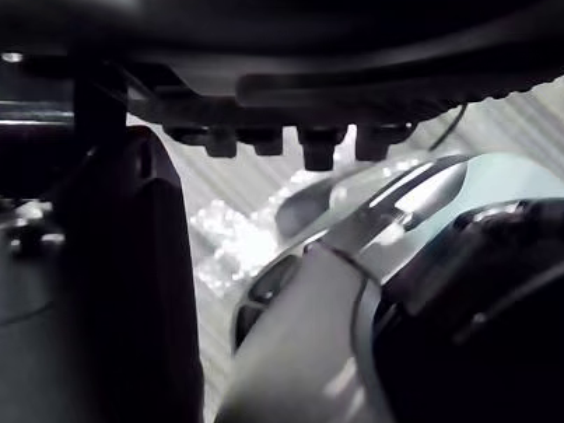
Operator: What is the distance between the camera and pixel (94, 151)? Give it in cm.
Robot: 5.5 cm
Operator: Compared with pixel (521, 273), is pixel (206, 118) farther from the camera? (yes/no)
Robot: no
Operator: Figure out whether pixel (524, 287) or pixel (332, 13) is nearer the camera.
Robot: pixel (332, 13)
Operator: Where along the depth axis is pixel (284, 107), counting from the camera? Give it in cm.
Robot: 7.3 cm
Operator: What's the depth to pixel (521, 146)? Give it in cm.
Robot: 64.4 cm
Operator: Calculate the distance from pixel (94, 151) to pixel (524, 287). Give it in cm.
Robot: 10.0 cm
